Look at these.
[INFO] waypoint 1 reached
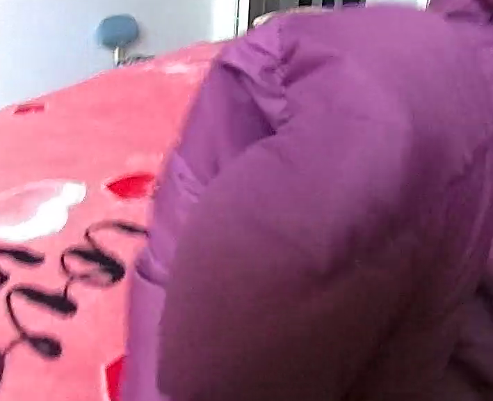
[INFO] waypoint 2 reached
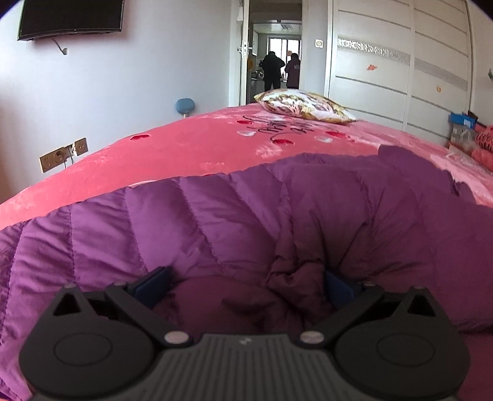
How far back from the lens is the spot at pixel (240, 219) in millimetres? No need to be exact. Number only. 141
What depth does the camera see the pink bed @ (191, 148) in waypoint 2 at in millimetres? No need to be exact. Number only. 386
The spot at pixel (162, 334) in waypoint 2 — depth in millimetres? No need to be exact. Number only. 61
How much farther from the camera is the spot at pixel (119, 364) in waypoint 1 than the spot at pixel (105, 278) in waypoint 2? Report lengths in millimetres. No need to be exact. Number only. 140
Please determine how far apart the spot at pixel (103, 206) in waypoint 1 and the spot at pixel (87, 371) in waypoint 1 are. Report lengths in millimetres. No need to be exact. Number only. 181
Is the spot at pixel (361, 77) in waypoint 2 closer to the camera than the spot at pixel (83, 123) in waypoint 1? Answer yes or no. No
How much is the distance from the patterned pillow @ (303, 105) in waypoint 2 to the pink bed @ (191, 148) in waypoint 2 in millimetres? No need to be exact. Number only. 529
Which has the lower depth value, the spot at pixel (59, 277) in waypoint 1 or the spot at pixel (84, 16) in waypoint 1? spot at pixel (59, 277) in waypoint 1
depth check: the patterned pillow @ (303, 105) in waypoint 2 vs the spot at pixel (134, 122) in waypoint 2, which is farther spot at pixel (134, 122) in waypoint 2
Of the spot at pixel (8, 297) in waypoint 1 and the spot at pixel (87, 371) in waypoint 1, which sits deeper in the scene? spot at pixel (8, 297) in waypoint 1
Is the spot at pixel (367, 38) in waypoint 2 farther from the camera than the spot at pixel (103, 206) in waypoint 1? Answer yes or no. Yes
